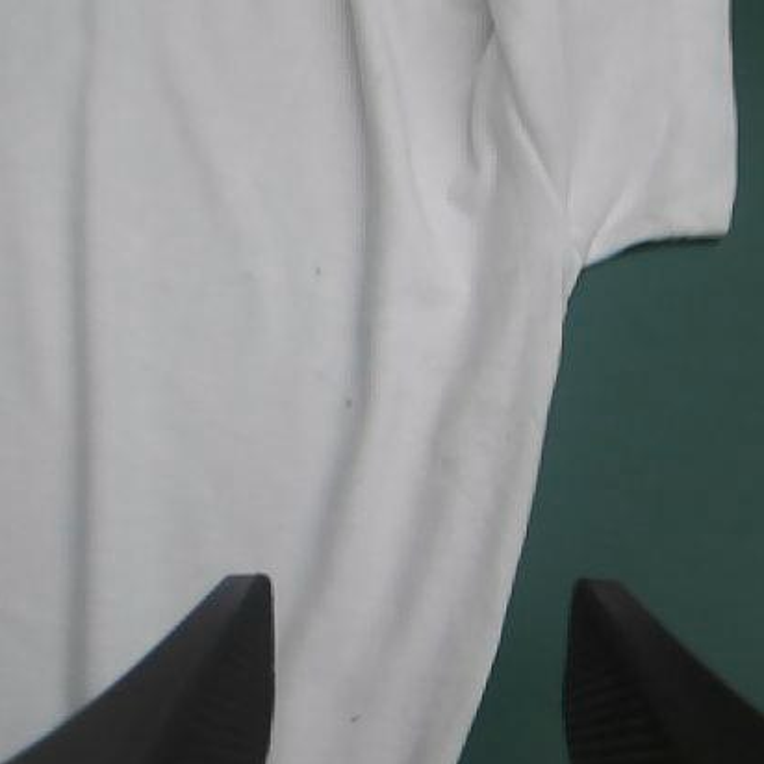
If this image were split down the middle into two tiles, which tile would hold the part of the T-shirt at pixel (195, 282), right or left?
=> left
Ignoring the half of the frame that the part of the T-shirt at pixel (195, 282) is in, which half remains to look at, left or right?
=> right
